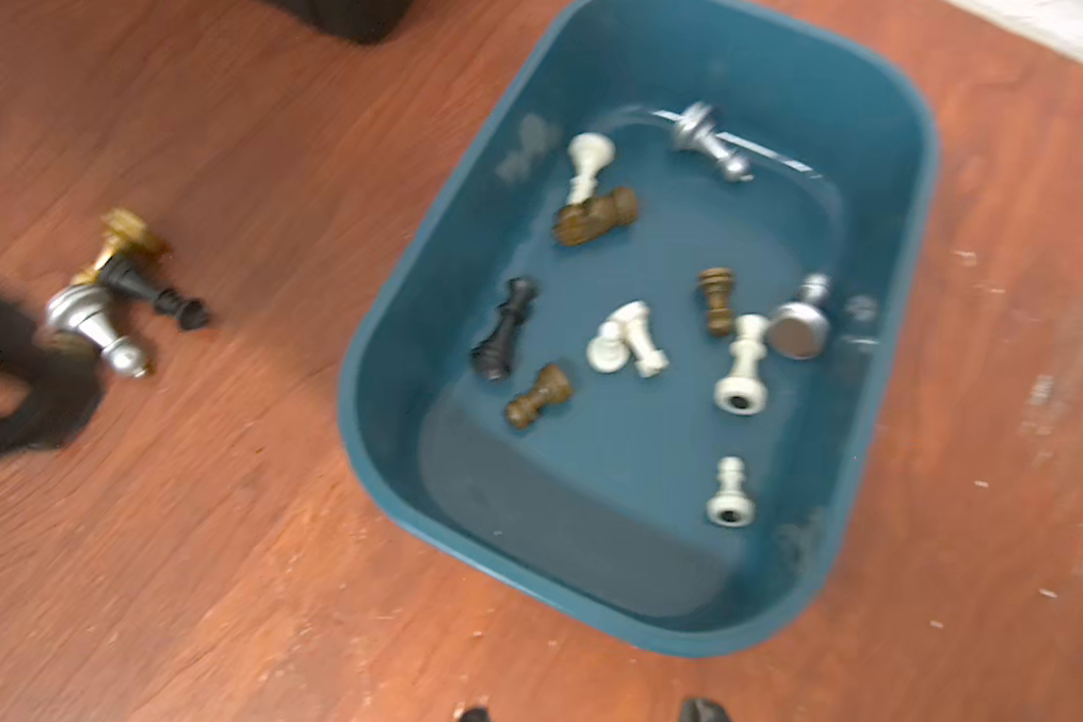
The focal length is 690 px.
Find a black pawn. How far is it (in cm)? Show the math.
Location: (491, 357)
Endpoints: (485, 378), (519, 277)
Size in pixels = sqrt((519 - 485)**2 + (378 - 277)**2) = 107 px
Actual size ~ 4.4 cm
Distance = focal length * actual size / size in pixels = 690 * 4.4 / 107 = 28.4 cm
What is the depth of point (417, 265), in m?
0.245
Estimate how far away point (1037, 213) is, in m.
0.340
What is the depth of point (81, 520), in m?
0.262
